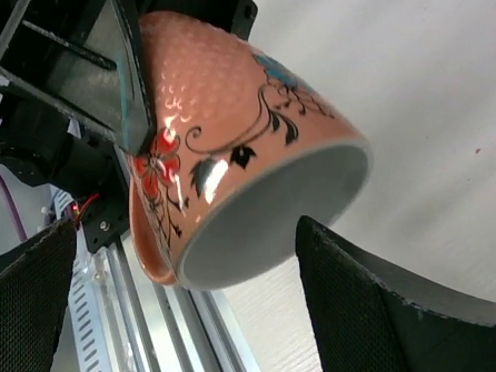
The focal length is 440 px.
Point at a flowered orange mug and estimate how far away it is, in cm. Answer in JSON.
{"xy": [250, 154], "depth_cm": 12.4}
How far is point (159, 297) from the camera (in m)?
0.395
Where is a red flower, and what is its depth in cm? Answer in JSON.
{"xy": [156, 167], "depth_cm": 14.4}
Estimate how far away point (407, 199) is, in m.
0.292
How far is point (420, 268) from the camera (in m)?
0.268
